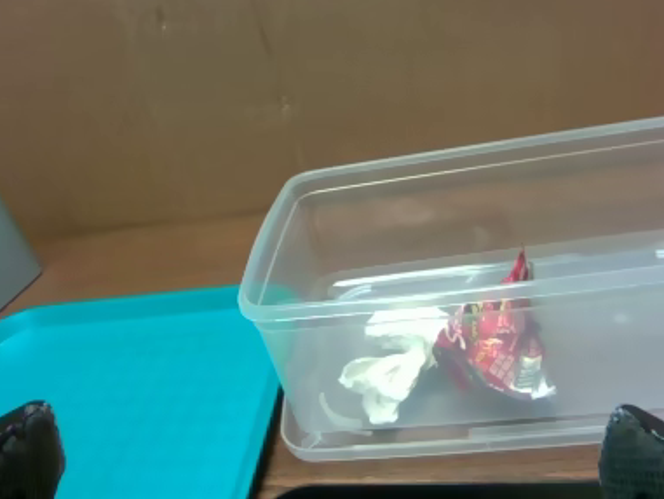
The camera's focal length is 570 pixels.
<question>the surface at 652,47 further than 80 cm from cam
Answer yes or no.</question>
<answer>no</answer>
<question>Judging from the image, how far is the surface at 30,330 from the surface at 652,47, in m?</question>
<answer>about 0.634 m</answer>
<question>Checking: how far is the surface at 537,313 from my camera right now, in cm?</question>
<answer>about 26.4 cm</answer>
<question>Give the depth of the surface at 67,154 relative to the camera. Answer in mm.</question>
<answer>about 659 mm</answer>
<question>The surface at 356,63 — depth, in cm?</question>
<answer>about 56.1 cm</answer>
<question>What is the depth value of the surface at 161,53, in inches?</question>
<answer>about 22.9 in</answer>
